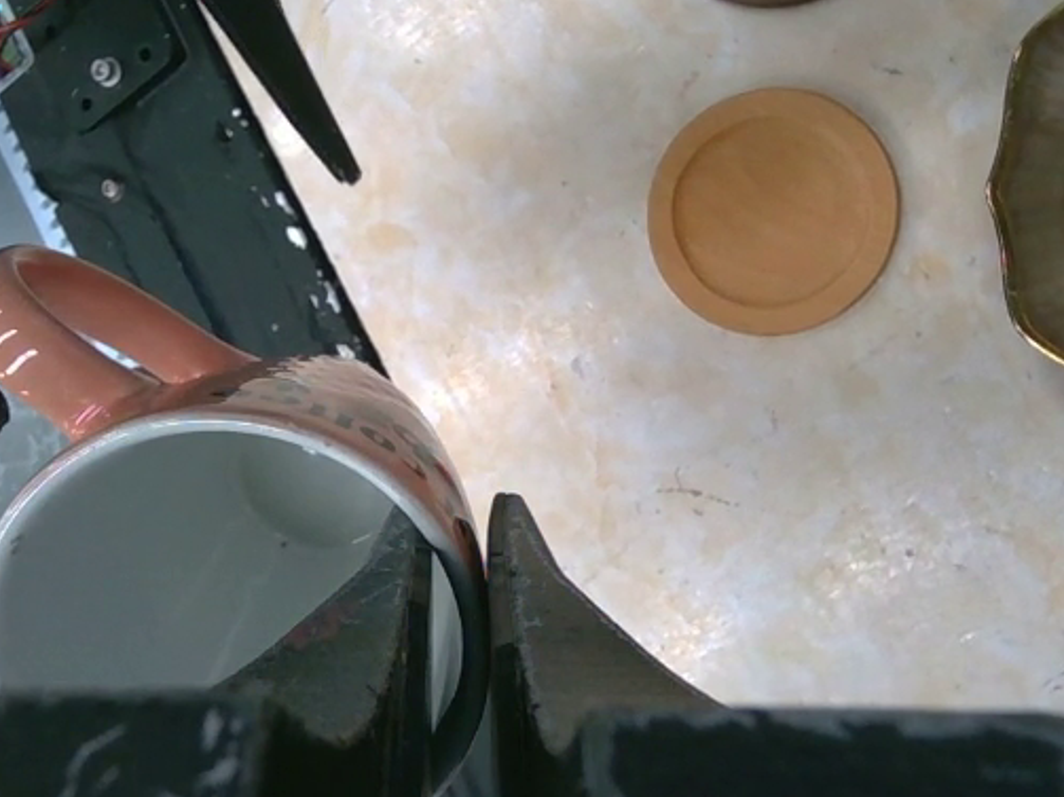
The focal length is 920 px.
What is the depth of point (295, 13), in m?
0.399
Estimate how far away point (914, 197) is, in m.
0.325
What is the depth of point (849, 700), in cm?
35.3
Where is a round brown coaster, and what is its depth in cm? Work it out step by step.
Position in the image: (775, 180)
Opposite edges: (650, 212), (897, 212)
Span in the image = 897 - 650 = 247 px
Real span ≈ 8.8 cm
Distance = focal length * real span / span in the image = 920 * 8.8 / 247 = 32.8 cm
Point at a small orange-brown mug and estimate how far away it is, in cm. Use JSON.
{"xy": [191, 529], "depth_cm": 16.0}
